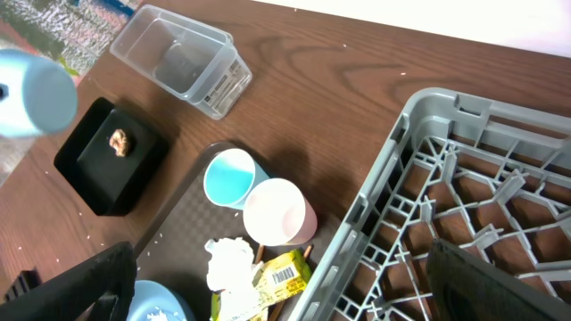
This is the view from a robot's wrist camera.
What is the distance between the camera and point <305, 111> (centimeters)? 46.4
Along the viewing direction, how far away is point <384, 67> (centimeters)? 43.4
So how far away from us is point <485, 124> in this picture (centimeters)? 28.6
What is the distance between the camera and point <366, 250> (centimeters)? 33.9
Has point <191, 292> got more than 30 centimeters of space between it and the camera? Yes.
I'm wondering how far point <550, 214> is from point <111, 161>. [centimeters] 71.8
